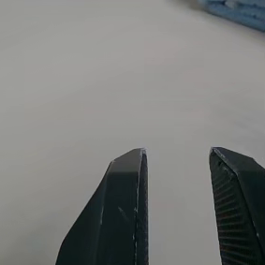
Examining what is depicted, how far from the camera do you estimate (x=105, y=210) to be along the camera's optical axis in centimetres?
6.9

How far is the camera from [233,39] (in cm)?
33.1

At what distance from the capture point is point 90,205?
0.073 metres

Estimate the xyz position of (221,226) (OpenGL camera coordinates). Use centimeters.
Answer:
(2.0, -2.1, -8.4)

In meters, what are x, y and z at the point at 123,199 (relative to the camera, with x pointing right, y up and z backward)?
(-0.002, -0.013, -0.071)

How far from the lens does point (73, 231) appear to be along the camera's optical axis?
0.068 metres

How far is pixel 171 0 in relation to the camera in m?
0.394

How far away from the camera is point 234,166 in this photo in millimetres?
80

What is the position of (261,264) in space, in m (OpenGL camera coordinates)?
(0.021, -0.022, -0.060)

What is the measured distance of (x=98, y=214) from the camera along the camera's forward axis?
0.226 ft

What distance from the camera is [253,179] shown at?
0.245ft

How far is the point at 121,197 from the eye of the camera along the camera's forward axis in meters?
0.072

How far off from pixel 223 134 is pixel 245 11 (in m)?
0.194
